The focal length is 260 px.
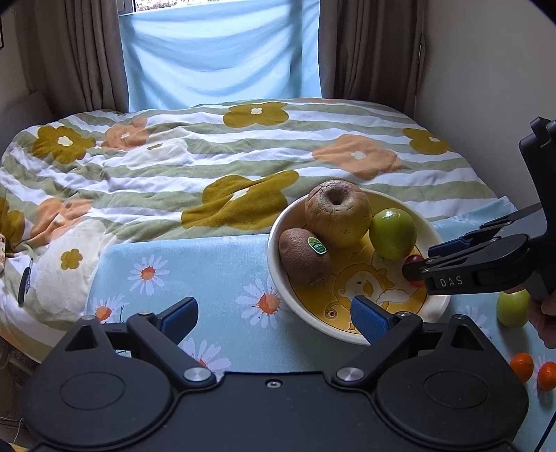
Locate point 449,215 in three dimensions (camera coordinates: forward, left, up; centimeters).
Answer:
(55.7, -45.4, 6.7)

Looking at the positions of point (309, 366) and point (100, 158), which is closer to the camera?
point (309, 366)

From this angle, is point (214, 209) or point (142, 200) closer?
point (214, 209)

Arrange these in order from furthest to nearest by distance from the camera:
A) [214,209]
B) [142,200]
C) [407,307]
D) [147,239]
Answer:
[142,200] > [214,209] > [147,239] > [407,307]

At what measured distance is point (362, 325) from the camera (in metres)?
0.121

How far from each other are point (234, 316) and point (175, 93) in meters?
1.453

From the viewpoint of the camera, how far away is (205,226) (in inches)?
21.95

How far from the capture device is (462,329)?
0.250 ft

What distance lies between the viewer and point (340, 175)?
65.7 centimetres

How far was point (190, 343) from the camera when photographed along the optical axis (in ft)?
0.722

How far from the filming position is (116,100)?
1127mm

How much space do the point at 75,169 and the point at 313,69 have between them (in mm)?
1290

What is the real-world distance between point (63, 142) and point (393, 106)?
5.486 feet

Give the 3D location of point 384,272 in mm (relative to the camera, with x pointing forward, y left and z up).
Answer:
(259, -118, -33)

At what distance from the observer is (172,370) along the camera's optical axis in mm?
62

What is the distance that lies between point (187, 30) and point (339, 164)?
1138mm

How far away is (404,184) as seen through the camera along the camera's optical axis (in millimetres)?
658

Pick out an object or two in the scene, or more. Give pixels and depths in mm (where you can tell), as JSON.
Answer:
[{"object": "light blue daisy tablecloth", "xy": [215, 271], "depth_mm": 274}, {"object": "flowered quilt", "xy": [209, 153], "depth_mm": 794}, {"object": "green fruit", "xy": [513, 309]}]
